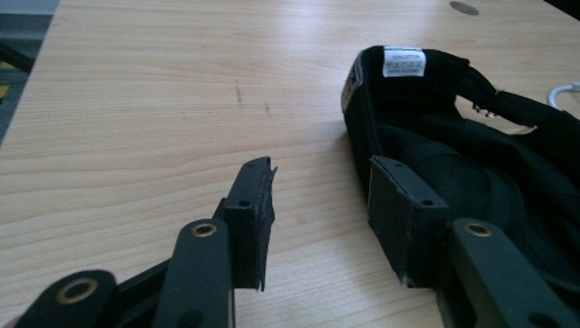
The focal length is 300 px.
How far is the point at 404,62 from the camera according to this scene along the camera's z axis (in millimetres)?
197

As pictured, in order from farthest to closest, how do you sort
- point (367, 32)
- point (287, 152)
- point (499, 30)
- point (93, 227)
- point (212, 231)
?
point (499, 30), point (367, 32), point (287, 152), point (93, 227), point (212, 231)

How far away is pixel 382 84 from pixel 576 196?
0.137 meters

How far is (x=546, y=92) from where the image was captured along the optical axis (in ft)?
1.083

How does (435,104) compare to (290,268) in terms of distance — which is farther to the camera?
(435,104)

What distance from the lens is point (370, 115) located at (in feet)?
0.571

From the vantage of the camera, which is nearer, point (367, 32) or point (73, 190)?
point (73, 190)

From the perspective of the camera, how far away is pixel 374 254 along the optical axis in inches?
6.64

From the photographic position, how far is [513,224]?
165 millimetres

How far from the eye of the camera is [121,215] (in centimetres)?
15.7

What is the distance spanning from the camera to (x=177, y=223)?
160mm

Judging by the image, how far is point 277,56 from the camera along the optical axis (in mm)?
282

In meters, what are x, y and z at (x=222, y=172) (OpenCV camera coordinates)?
(-0.042, 0.006, 0.186)

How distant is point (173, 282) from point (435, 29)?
0.449 metres

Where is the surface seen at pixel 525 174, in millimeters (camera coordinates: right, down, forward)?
(157, 7, 194)

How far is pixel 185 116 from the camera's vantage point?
0.211m

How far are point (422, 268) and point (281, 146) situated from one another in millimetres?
144

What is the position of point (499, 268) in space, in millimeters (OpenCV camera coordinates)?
(40, 20, 55)

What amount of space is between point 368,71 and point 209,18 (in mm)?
197

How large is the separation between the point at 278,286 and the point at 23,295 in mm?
111

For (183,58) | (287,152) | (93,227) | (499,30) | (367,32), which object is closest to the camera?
(93,227)

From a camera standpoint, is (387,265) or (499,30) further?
(499,30)

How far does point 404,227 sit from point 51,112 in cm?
22.5
